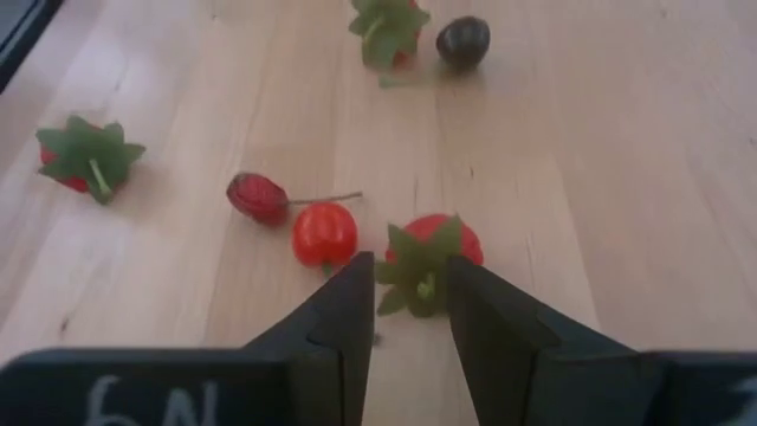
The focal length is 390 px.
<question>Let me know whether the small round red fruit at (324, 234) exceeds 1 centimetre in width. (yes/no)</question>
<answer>yes</answer>
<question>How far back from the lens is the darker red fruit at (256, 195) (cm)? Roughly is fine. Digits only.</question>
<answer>15</answer>
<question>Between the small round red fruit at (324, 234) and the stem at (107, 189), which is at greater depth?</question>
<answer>stem</answer>
